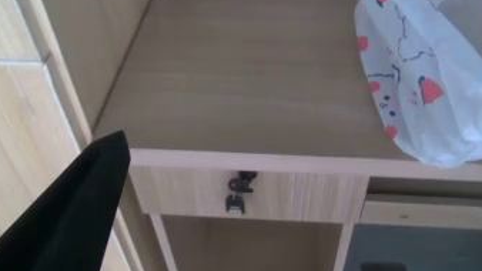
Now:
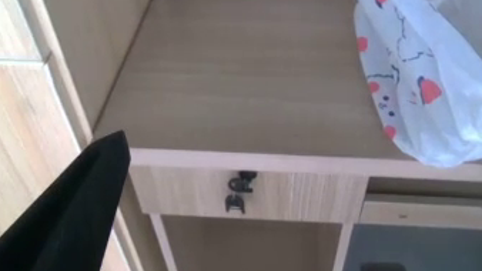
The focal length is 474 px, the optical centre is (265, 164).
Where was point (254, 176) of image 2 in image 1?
[254, 176]
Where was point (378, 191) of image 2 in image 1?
[379, 192]
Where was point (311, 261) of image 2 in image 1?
[312, 261]
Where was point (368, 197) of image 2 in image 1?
[369, 197]
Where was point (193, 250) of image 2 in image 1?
[193, 250]
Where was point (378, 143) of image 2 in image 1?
[379, 143]
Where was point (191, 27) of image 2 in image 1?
[191, 27]
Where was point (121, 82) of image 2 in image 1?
[121, 82]
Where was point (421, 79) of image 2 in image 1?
[422, 78]
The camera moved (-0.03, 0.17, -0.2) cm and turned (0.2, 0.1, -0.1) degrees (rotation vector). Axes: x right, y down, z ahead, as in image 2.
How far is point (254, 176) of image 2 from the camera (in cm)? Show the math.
Same point in image 1: (254, 176)
Lens distortion: small
Without the rotation = (254, 176) rotated by (-0.2, -0.1, 0.1) degrees = (253, 178)
Disparity in y = 178 − 176 = 2 px, too small to triangulate
Estimated depth ≈ 54.3 cm
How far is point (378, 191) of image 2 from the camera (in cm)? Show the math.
Same point in image 1: (379, 192)
Lens distortion: small
Without the rotation = (379, 192) rotated by (-0.2, -0.1, 0.1) degrees = (378, 194)
Disparity in y = 194 − 191 = 3 px, too small to triangulate
Estimated depth ≈ 59.5 cm
